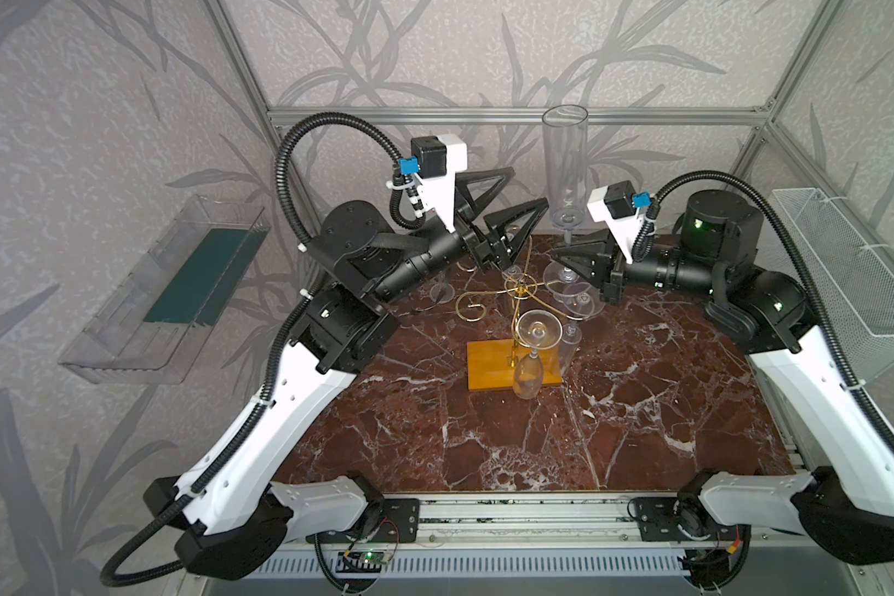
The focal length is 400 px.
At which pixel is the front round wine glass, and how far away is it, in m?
(537, 330), 0.632 m
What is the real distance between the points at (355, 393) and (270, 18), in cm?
81.0
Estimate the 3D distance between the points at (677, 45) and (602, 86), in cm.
17.1
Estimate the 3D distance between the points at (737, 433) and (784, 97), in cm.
75.8
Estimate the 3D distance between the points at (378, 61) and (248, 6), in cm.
25.7
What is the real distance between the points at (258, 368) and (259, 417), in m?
0.681
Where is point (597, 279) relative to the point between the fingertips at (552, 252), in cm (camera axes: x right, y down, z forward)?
5.4, 3.6, -2.9
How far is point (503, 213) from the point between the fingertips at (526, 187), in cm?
7.3
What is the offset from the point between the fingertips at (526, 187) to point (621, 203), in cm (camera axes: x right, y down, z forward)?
9.9, 2.4, -3.5
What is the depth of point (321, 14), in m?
0.816
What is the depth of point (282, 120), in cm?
95.2
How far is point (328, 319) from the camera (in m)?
0.404
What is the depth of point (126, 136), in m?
0.622
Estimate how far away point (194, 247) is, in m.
0.756
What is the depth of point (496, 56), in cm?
88.3
